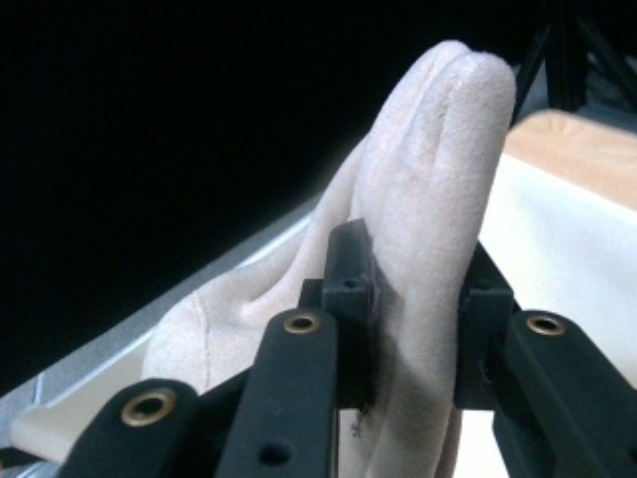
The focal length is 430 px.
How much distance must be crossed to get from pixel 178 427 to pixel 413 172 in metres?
0.058

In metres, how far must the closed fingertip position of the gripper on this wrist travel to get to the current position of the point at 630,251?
0.126

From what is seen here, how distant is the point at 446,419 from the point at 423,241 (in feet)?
0.110

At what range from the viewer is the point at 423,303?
0.255ft

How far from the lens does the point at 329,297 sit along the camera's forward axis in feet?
0.253

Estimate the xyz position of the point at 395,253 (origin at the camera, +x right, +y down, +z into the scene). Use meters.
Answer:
(0.015, 0.003, 0.083)

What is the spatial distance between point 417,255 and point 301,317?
24 millimetres

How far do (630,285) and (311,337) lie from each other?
0.597 ft

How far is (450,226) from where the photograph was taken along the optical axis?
0.076 meters

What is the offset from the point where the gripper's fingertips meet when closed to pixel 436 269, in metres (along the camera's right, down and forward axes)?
(0.003, -0.001, -0.034)

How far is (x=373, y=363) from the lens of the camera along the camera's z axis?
0.083 m

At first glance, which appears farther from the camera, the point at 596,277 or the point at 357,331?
the point at 596,277

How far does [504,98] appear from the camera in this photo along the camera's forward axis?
7.6 centimetres

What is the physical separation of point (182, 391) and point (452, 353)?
47 mm

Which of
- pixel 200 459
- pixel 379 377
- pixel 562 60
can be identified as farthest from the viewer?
pixel 562 60

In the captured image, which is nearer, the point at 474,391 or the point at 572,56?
the point at 474,391

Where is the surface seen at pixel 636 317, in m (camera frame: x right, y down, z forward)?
(0.151, 0.038, 0.192)

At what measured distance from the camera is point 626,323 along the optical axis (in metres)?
0.203

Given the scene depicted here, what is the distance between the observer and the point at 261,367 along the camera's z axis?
6.2 centimetres

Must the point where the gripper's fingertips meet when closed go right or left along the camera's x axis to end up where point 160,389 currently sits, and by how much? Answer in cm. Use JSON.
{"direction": "left", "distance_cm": 4.1}

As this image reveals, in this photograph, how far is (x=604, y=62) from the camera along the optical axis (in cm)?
112.4

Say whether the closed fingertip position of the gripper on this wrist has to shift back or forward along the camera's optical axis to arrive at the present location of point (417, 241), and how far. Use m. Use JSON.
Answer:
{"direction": "back", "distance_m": 0.032}

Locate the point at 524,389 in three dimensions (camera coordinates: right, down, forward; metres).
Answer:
(0.030, 0.022, 0.061)

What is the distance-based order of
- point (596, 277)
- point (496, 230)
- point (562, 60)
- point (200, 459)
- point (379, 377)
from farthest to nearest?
point (562, 60), point (496, 230), point (596, 277), point (379, 377), point (200, 459)

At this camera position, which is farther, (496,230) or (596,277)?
(496,230)

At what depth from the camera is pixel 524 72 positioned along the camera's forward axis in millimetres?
1226

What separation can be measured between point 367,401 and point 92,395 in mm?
216
